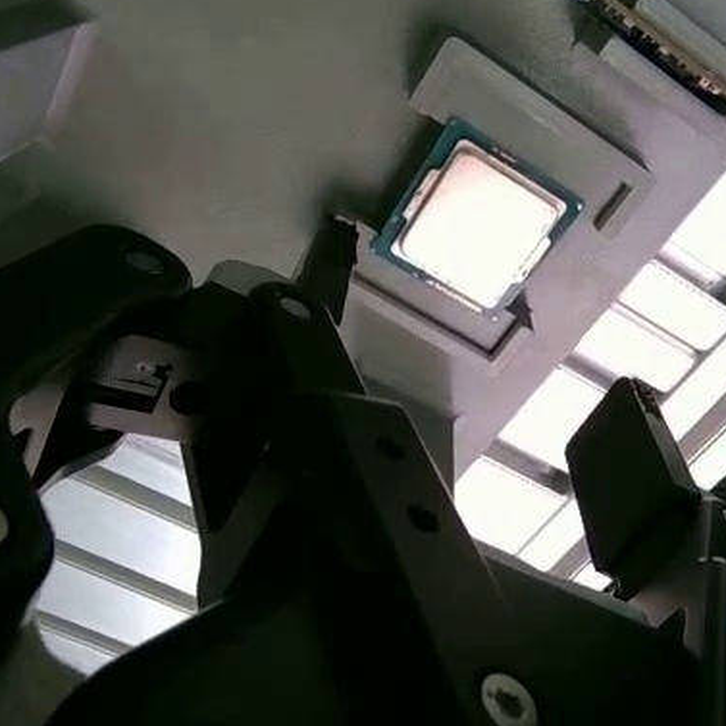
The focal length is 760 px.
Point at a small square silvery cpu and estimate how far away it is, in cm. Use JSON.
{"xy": [478, 218], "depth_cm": 17.9}
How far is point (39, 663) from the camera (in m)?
0.06
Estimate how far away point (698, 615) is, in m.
0.09
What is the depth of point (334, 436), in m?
0.09
